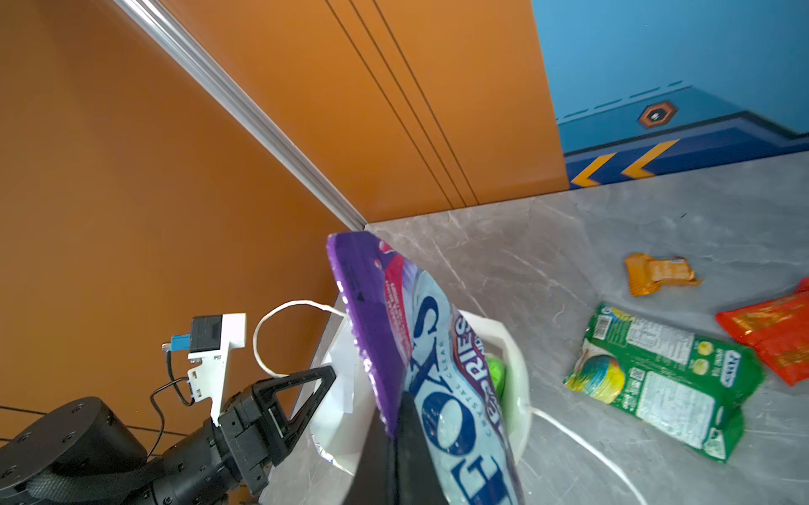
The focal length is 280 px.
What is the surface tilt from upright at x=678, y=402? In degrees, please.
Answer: Roughly 86 deg
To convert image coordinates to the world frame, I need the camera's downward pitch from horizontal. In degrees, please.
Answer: Roughly 42 deg
